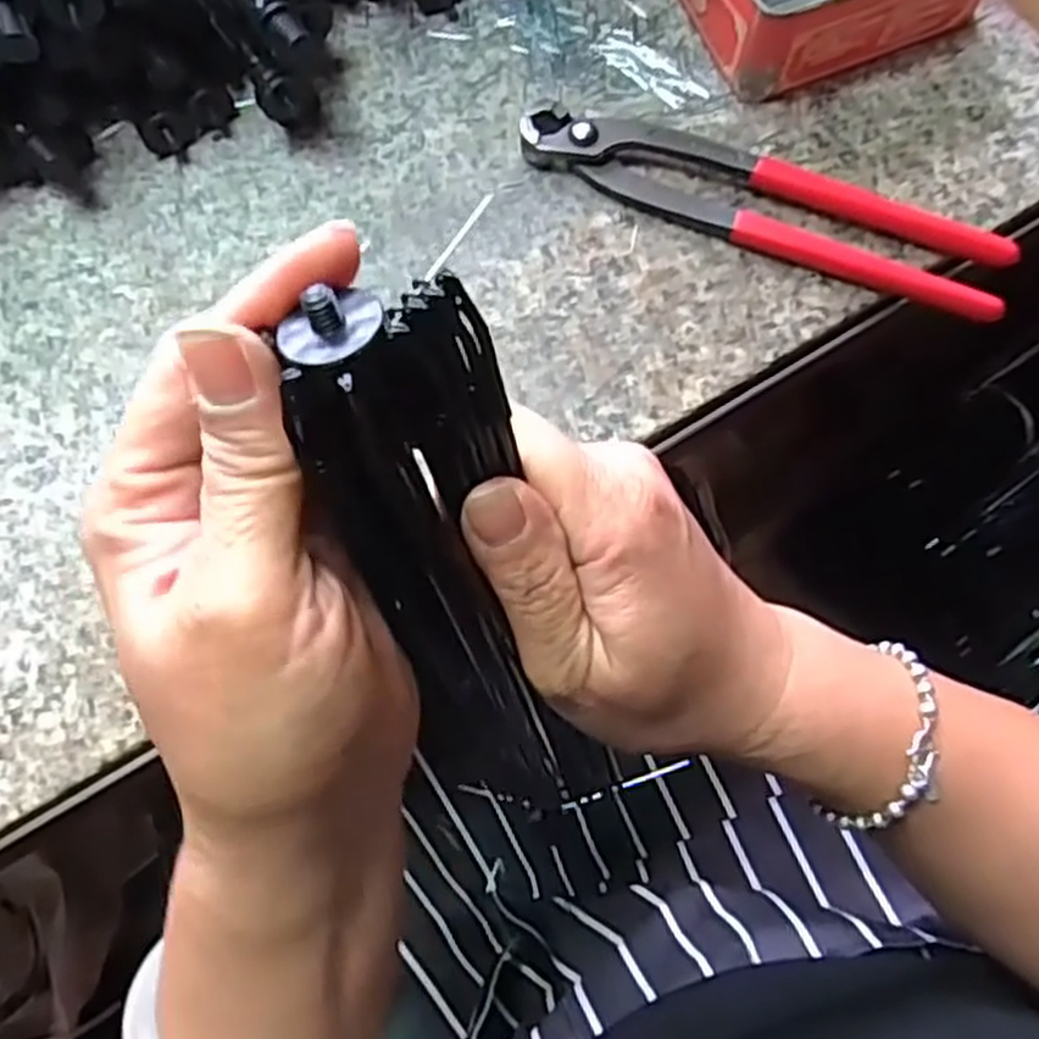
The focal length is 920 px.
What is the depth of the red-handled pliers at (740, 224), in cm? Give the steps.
Opposite edges: (520, 139), (1001, 300)
True span across the line of sight ≈ 20.2 cm
Apparent span = sqrt((1001 - 520)^2 + (300 - 139)^2) = 507 px
Distance from the camera = focal length * true span / apparent span = 920 * 20.2 / 507 = 36.7 cm
